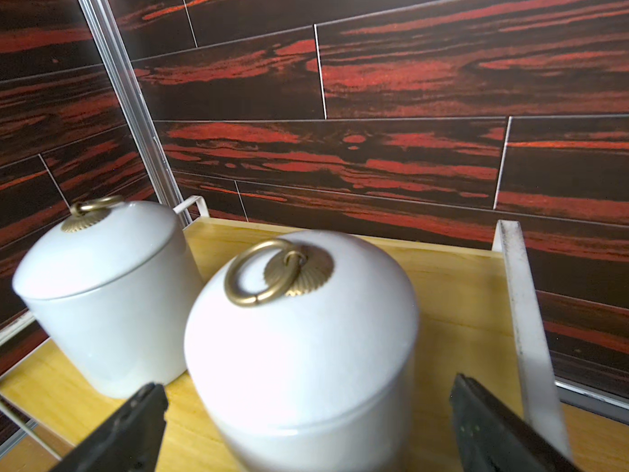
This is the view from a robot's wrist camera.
**Question:** Give the depth of the point at (413, 85) relative to the camera.
Options: 0.231 meters | 0.361 meters
**Answer:** 0.361 meters

**Question:** Measure how far the point at (325, 334) and the point at (591, 432) are from each other.
Options: 0.772 meters | 0.547 meters
**Answer:** 0.547 meters

**Question:** In this picture, how far from the camera is the point at (271, 167)?
Options: 0.923 meters | 0.537 meters | 0.312 meters | 0.182 meters
**Answer:** 0.537 meters

**Question:** Find the depth of the point at (325, 334).
Options: 0.162 meters | 0.082 meters
**Answer:** 0.082 meters

**Question:** What's the camera's distance to the point at (577, 440)?
Options: 0.253 meters | 0.152 meters | 0.422 meters
**Answer:** 0.422 meters

**Question:** Which is the far one, the point at (591, 432) or the point at (622, 20)?
Options: the point at (622, 20) | the point at (591, 432)
**Answer:** the point at (591, 432)

**Question:** I want to know how far the point at (577, 70) is from the camera.
Options: 0.291 meters | 0.201 meters
**Answer:** 0.291 meters

**Question:** Estimate the true distance between the point at (577, 440) and the point at (622, 20).
Options: 0.456 meters | 0.274 meters | 0.100 meters | 0.165 meters
**Answer:** 0.456 meters

